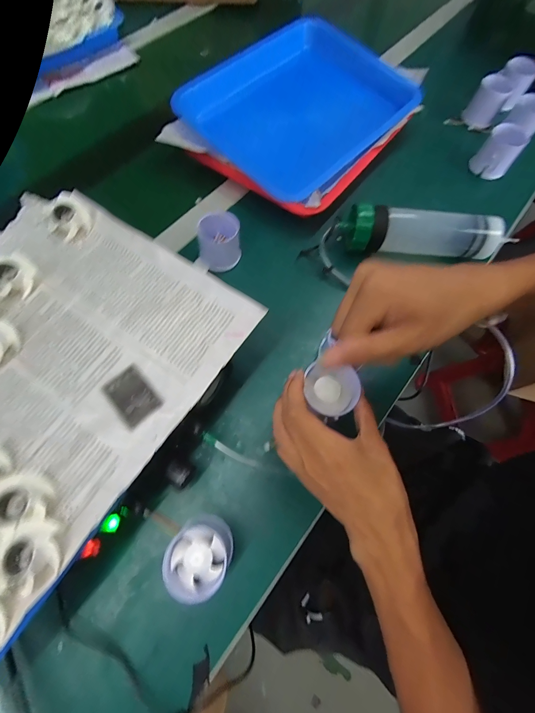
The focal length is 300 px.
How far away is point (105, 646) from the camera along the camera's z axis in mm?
260

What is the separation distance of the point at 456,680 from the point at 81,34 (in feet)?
3.332

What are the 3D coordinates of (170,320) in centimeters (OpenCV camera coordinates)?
(-9.1, -3.4, 28.0)

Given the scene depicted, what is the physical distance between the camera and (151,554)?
29.1 cm

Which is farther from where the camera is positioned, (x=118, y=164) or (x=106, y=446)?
(x=118, y=164)

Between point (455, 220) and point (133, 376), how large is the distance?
0.432m

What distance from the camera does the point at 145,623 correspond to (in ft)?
0.876

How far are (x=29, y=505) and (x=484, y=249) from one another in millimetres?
563

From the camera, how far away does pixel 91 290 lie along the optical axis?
11.57 inches

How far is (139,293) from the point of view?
0.955 feet

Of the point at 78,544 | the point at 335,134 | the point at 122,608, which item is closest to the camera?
the point at 78,544

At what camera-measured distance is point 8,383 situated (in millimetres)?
258

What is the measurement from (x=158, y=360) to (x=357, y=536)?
0.735 ft

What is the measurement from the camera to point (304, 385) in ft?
0.850

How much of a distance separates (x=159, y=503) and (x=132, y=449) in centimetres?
10.5

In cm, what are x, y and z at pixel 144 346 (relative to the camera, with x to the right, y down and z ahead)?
(-11.3, -0.9, 27.1)

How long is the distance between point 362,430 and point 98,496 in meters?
0.214

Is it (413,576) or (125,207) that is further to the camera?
(125,207)

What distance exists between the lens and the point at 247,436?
33.1 cm

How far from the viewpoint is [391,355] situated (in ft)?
0.647

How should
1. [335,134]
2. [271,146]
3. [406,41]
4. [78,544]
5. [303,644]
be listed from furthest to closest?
[406,41]
[271,146]
[335,134]
[303,644]
[78,544]

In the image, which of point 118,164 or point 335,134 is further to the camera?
point 335,134

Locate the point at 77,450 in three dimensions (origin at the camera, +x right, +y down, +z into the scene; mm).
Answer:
(-152, 76, 238)
